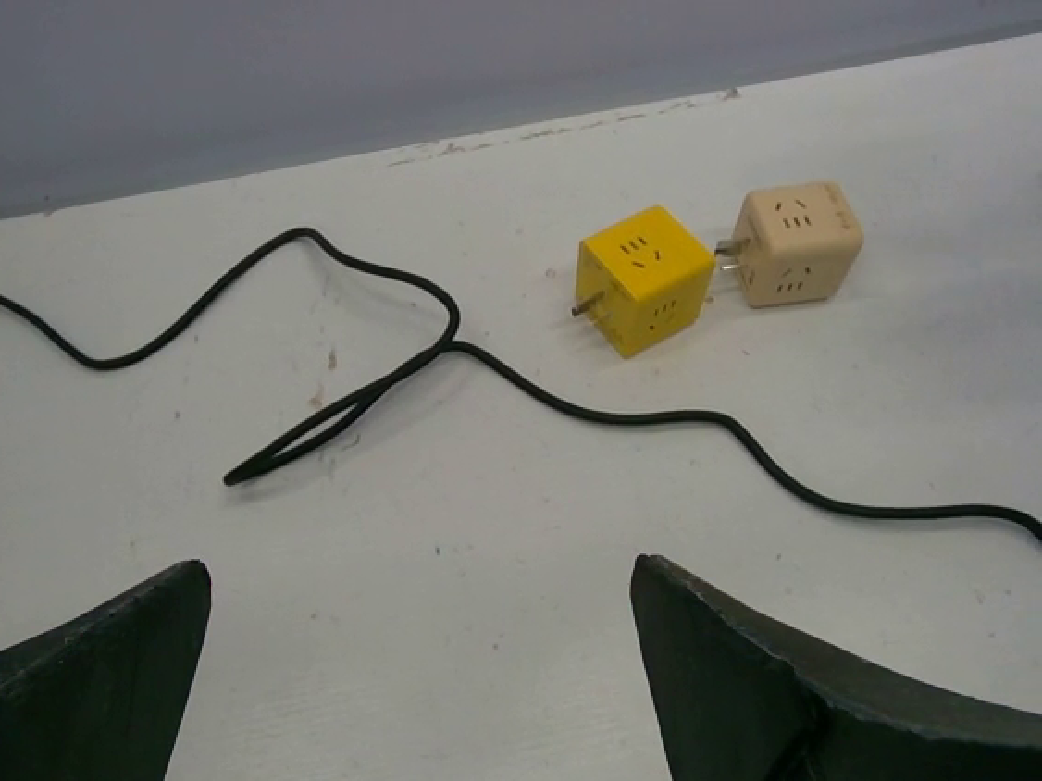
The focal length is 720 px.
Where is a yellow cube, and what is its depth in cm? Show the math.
Location: (645, 272)
Edge pixels: (581, 312), (702, 245)
Size in the image = √((702 − 581)² + (312 − 245)²) = 138 px
Actual size ≈ 8.4 cm
Depth = focal length × actual size ÷ size in the image = 720 × 8.4 ÷ 138 = 43.8 cm
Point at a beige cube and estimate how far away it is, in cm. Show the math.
Location: (796, 235)
Edge pixels: (790, 185), (806, 301)
Size in the image = √((806 − 790)² + (301 − 185)²) = 117 px
Actual size ≈ 7.3 cm
Depth = focal length × actual size ÷ size in the image = 720 × 7.3 ÷ 117 = 44.9 cm
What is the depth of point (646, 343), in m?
0.458
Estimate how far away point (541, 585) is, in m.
0.398
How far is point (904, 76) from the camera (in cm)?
57.2
